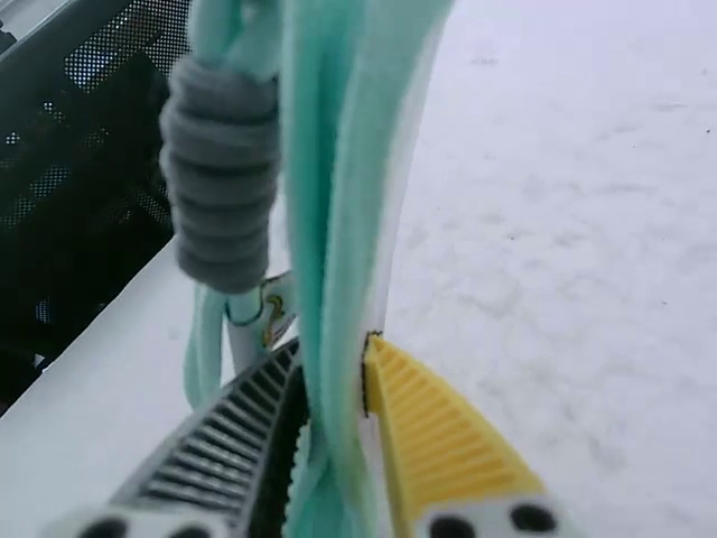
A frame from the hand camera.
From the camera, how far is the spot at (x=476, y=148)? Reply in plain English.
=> I'd estimate 339 mm.
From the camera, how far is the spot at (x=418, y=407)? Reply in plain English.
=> I'd estimate 104 mm.
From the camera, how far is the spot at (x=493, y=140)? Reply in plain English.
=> I'd estimate 335 mm.
